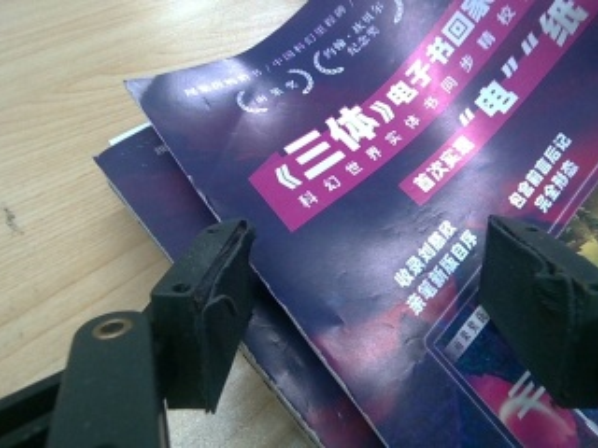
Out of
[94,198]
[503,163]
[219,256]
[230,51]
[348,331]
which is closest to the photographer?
[219,256]

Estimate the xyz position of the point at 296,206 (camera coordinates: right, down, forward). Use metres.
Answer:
(-0.001, -0.005, 0.125)

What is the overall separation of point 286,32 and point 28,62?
144 millimetres

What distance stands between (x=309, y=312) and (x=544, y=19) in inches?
5.20

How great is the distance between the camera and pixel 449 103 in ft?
0.46

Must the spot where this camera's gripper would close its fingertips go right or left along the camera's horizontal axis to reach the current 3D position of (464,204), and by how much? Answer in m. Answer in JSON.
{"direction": "right", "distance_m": 0.035}

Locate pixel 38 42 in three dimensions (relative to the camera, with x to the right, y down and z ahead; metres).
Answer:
(-0.139, -0.097, 0.224)

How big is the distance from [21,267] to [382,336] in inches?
4.97

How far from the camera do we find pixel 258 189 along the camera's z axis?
0.13 meters

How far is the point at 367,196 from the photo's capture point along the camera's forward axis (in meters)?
0.13

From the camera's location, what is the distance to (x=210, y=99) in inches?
5.60

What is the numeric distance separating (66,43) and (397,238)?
21.1 cm

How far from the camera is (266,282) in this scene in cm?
10.0

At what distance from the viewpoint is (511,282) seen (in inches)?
3.17

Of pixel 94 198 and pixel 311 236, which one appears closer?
pixel 311 236

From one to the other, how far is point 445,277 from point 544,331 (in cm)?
3.7

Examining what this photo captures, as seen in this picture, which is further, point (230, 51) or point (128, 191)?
point (230, 51)

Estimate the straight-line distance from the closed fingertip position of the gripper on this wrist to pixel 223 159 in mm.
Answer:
53

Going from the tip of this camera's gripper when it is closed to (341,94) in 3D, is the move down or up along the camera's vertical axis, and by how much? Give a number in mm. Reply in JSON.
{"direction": "up", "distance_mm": 55}

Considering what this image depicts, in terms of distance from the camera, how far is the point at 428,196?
4.95 inches

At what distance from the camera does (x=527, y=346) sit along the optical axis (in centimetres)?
7.5

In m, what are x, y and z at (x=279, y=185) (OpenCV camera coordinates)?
(-0.006, -0.012, 0.129)

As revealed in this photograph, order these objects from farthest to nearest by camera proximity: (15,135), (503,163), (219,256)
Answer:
1. (15,135)
2. (503,163)
3. (219,256)

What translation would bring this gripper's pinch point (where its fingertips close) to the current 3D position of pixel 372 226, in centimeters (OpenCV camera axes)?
(0.6, -0.7, 0.9)

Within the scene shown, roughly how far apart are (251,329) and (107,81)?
0.545 ft

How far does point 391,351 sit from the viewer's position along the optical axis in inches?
4.09
